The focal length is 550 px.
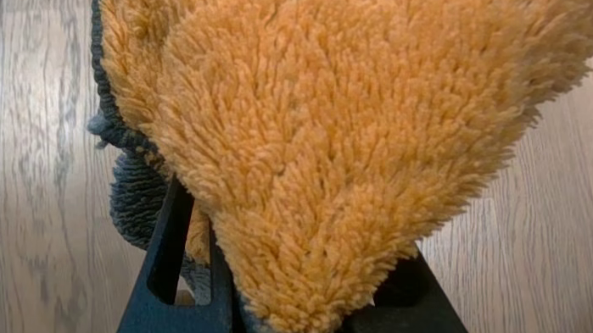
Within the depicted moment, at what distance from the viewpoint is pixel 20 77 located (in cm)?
68.6

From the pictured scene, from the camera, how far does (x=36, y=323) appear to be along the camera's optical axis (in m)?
0.625

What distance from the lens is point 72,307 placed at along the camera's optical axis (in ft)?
2.079

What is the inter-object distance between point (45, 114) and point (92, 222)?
0.520 feet

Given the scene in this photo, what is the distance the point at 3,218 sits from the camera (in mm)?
647

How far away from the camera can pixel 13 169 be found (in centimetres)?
66.0

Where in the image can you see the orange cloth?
(357, 60)

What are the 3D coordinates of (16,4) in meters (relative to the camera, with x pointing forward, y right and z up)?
(0.707, -0.391, 0.227)

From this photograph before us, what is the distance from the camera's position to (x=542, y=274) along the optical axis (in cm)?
69.6

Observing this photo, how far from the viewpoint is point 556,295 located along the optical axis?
2.268ft

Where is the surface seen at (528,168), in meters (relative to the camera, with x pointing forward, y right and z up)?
(0.728, 0.286, -0.001)

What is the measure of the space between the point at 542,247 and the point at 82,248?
1.844ft

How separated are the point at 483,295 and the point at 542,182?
0.163 m

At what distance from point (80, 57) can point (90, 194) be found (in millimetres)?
190

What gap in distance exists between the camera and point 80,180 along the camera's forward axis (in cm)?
66.8
